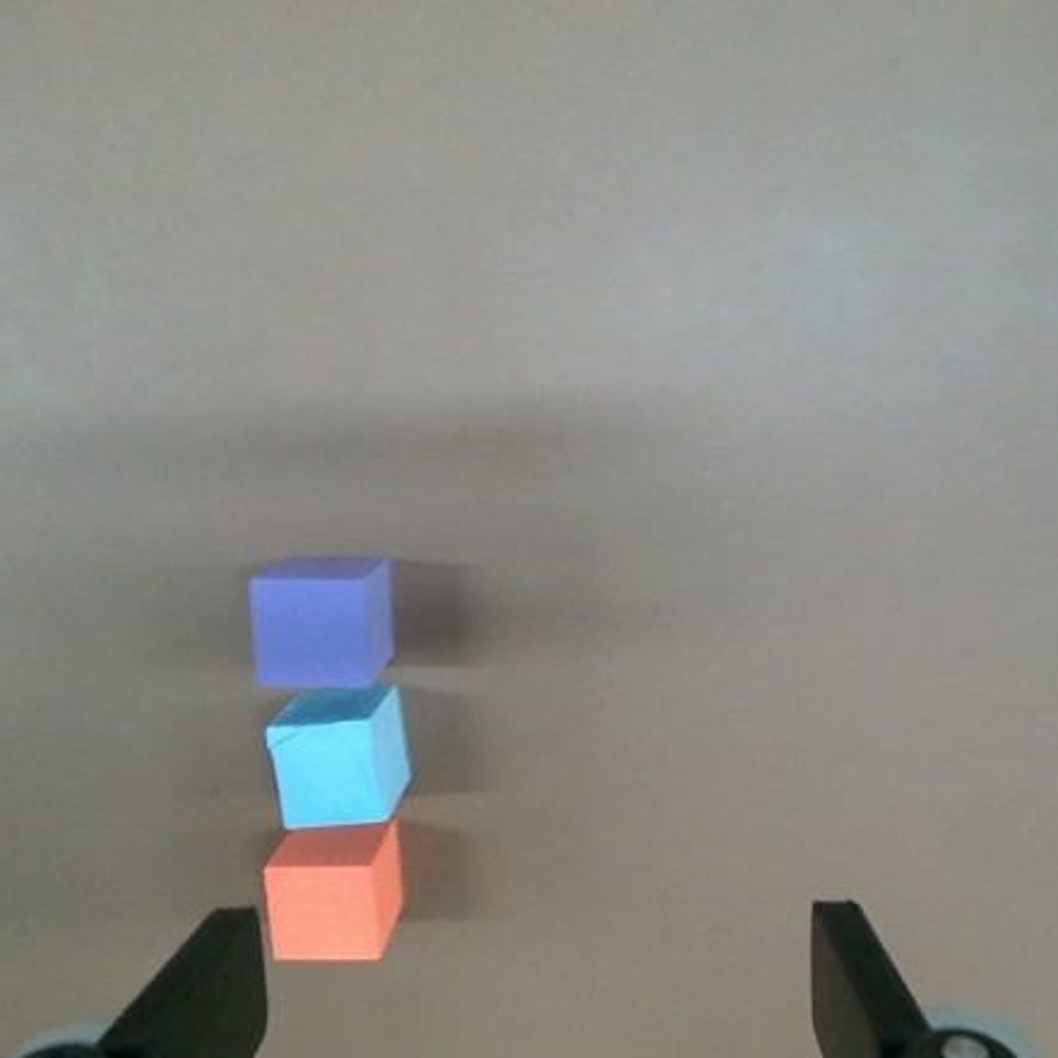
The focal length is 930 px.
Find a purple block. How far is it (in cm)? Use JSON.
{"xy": [323, 636], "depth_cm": 49.5}
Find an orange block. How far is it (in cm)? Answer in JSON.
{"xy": [335, 878], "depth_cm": 53.1}
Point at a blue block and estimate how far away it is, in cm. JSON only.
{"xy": [340, 739], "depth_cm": 50.8}
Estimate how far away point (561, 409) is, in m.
0.53
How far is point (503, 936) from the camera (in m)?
0.60
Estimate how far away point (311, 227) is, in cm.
50.5
